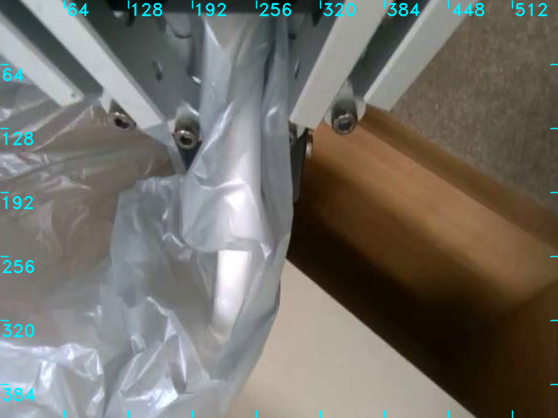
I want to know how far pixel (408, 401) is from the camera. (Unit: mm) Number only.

245

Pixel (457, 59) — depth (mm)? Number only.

365

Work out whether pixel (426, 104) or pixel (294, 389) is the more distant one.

pixel (426, 104)

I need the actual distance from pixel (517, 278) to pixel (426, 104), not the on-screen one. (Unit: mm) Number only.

212

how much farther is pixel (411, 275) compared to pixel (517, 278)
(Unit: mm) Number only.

106

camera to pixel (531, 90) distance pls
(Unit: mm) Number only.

339

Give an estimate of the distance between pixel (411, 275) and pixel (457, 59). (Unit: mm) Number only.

259

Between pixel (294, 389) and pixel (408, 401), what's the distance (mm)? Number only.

96

